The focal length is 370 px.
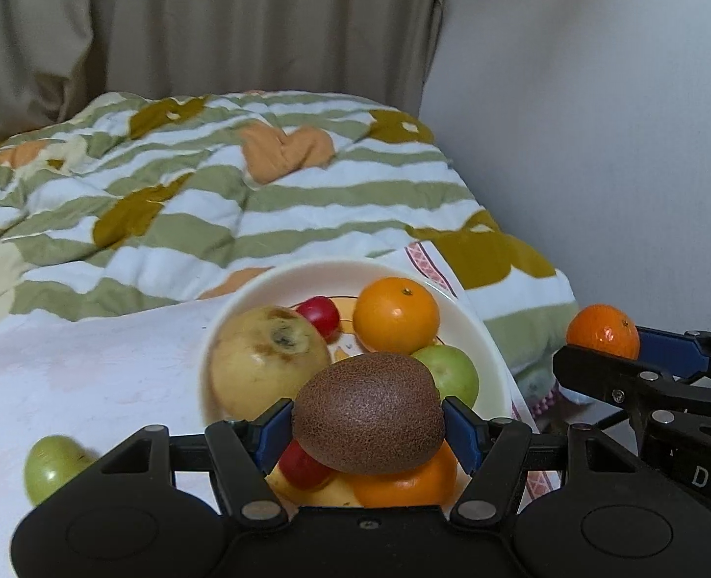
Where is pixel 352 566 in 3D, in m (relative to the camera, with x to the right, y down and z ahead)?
(-0.001, 0.043, 0.045)

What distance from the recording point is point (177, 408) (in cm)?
21.1

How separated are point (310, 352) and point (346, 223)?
0.469 meters

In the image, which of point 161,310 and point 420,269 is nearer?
point 161,310

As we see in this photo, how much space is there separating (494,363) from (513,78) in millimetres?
830

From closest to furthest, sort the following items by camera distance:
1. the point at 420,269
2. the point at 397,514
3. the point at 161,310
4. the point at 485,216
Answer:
the point at 397,514 → the point at 161,310 → the point at 420,269 → the point at 485,216

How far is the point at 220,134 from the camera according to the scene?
2.521 feet

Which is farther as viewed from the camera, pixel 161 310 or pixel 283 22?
pixel 283 22

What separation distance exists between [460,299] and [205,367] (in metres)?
0.215

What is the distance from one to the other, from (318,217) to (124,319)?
0.435 m

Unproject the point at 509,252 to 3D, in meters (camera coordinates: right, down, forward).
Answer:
(0.222, -0.055, 0.498)

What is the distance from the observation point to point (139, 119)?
2.605 ft

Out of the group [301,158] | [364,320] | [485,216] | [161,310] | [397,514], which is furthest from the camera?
[301,158]

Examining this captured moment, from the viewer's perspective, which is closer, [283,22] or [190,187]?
[190,187]

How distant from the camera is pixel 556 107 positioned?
2.129ft

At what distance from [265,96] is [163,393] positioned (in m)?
1.025

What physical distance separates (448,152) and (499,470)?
1.146 metres

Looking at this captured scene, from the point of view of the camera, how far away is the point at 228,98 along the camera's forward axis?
930 millimetres

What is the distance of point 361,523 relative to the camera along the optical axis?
58 millimetres

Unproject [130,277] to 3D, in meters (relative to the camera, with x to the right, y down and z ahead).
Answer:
(-0.317, -0.023, 0.448)

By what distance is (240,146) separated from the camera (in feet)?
2.218

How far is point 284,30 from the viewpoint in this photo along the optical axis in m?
0.971

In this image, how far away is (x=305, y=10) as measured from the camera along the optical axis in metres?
0.933
